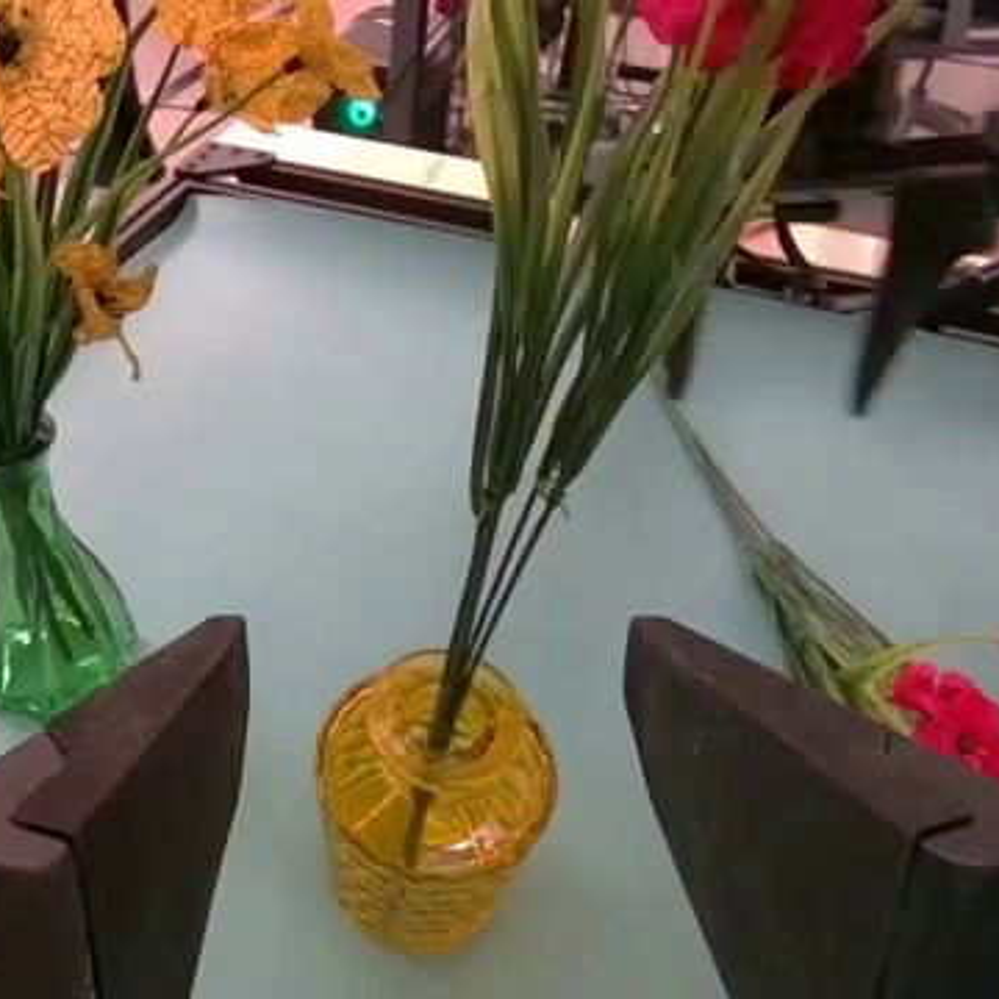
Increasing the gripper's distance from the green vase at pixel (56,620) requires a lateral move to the right.
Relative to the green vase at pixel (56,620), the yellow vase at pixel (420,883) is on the right in the image.
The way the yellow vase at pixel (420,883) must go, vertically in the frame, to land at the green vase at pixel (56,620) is up.
